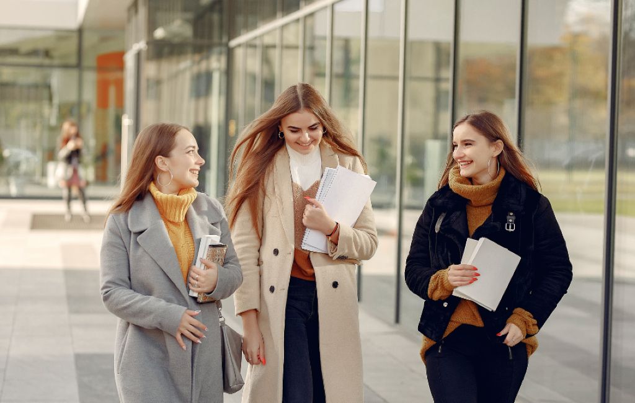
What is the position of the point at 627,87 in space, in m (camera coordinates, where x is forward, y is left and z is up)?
(5.48, -1.77, 0.65)

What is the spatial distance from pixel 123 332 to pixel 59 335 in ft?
17.1

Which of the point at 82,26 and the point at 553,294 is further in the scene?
the point at 82,26

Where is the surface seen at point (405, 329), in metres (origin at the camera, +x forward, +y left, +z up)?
(9.07, -0.83, -1.21)

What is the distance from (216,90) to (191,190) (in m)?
15.2

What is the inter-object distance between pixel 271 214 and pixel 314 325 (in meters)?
0.47

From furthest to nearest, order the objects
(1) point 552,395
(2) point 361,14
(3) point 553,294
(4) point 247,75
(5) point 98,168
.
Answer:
(5) point 98,168, (4) point 247,75, (2) point 361,14, (1) point 552,395, (3) point 553,294

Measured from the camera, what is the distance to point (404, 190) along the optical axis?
9305 millimetres

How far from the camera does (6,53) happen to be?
1070 inches

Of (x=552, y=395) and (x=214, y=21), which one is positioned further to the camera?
(x=214, y=21)

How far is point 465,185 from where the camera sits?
3.54 metres

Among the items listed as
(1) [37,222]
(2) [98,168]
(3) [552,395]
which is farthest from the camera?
(2) [98,168]

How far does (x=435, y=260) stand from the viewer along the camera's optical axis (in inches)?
141

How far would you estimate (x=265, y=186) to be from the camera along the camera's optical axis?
12.7 feet

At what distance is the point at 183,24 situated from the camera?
60.8 feet

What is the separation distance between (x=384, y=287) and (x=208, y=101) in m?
9.83

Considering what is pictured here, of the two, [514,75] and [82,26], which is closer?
[514,75]

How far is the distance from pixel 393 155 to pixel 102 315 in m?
3.31

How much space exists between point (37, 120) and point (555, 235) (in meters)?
25.8

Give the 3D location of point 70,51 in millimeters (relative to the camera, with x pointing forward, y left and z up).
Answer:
(27953, 7182, 4370)

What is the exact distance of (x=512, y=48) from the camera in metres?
6.92

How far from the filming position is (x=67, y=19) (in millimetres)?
27328

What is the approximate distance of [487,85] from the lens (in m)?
7.40
